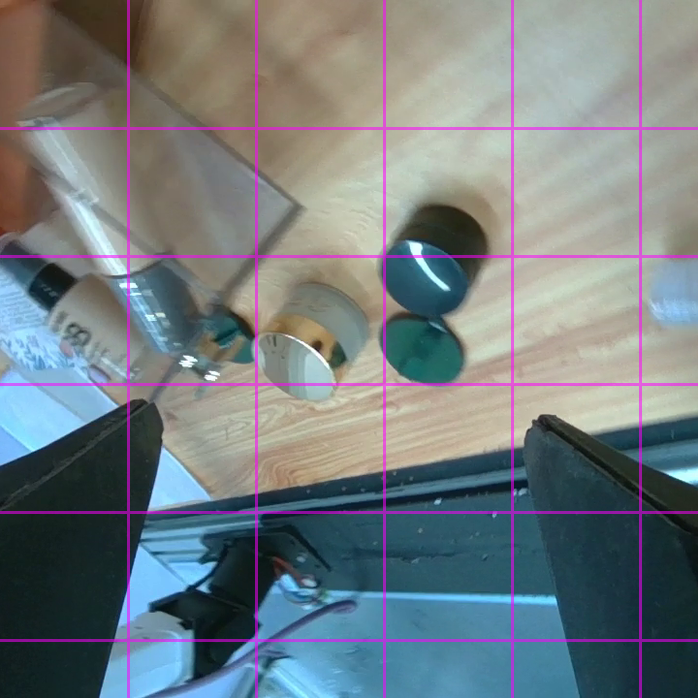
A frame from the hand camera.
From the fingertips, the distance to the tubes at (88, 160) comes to 14.5 cm.
